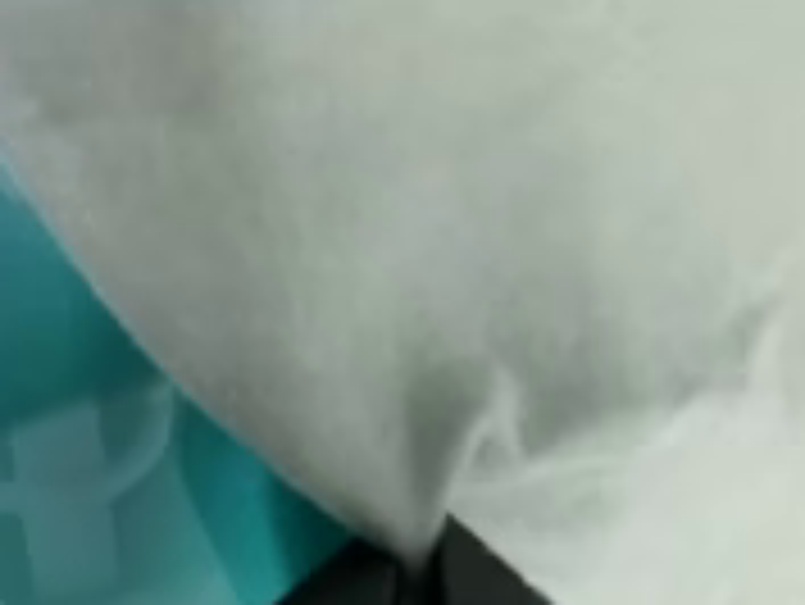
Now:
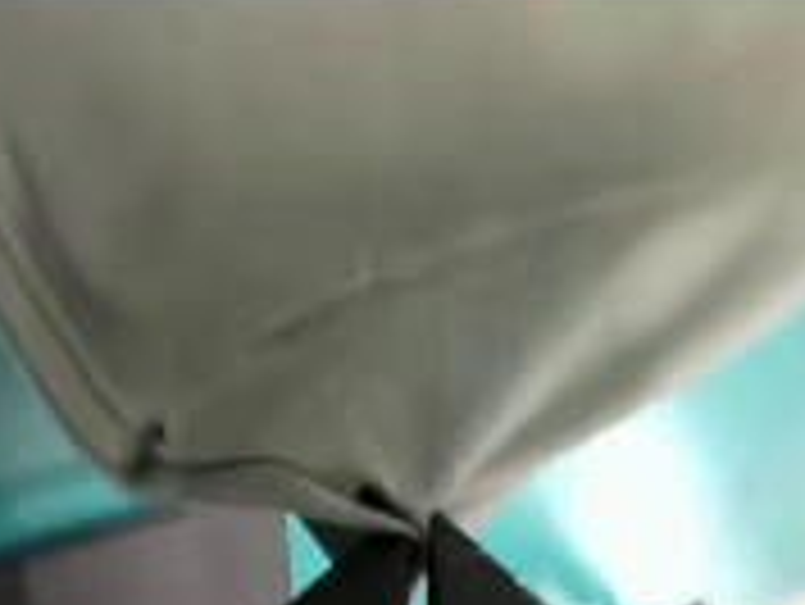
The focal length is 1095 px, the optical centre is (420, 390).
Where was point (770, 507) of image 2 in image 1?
out of view
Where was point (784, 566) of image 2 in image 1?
out of view
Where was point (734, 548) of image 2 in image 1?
out of view
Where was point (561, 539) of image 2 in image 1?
out of view
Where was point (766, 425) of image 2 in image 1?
out of view
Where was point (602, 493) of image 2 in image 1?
out of view
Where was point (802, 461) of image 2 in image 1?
out of view
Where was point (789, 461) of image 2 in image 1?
out of view
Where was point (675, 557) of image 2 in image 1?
out of view
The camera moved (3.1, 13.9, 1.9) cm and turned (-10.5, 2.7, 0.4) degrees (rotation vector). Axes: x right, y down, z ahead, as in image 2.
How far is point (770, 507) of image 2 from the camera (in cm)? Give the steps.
Match in image 1: out of view, so can't triangulate
Depth by eye ≈ 47.1 cm
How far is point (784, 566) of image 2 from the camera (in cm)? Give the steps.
Match in image 1: out of view, so can't triangulate
Depth by eye ≈ 49.3 cm
